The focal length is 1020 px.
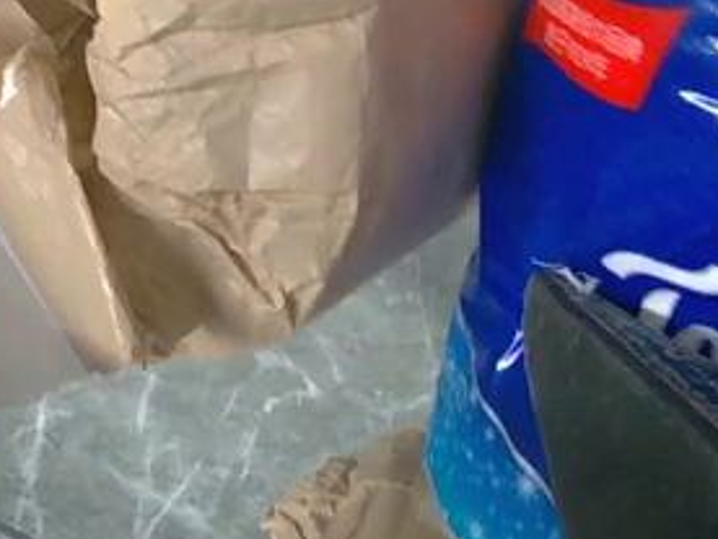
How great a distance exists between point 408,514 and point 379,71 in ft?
0.406

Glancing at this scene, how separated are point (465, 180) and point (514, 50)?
20 mm

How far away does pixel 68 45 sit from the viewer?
0.149 meters

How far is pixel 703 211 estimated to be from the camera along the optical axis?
12.2 centimetres

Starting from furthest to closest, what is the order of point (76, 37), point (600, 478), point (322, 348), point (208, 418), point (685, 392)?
1. point (208, 418)
2. point (322, 348)
3. point (76, 37)
4. point (600, 478)
5. point (685, 392)

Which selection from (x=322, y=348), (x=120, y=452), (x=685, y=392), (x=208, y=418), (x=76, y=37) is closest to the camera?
(x=685, y=392)

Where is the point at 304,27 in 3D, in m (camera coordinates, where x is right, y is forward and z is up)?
(-0.006, 0.118, 0.029)

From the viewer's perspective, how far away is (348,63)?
119mm

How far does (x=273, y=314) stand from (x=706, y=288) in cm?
5.4

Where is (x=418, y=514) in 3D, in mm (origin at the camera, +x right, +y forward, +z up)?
(12, 219, -51)

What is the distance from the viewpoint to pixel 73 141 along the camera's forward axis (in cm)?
13.3

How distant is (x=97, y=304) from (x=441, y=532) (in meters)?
0.112

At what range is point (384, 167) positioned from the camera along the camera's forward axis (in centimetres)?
12.6

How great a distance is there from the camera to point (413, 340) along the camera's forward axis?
0.281 m

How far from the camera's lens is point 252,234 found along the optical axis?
12.8 centimetres

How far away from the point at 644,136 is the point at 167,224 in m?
0.060

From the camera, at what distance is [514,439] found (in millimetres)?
155

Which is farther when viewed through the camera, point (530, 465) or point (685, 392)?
point (530, 465)

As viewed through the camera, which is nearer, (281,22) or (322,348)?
(281,22)

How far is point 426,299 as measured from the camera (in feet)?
0.899

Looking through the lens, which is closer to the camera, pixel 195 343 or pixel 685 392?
pixel 685 392

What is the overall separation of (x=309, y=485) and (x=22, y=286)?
0.414 feet

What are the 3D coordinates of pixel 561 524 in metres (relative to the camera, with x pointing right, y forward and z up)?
(0.027, 0.141, -0.034)
